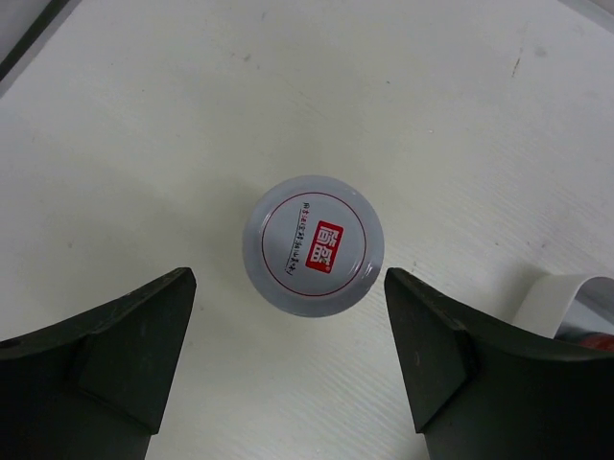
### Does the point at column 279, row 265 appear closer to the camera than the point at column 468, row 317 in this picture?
No

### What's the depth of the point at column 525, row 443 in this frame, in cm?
About 6 cm

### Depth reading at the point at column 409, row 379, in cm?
About 12 cm

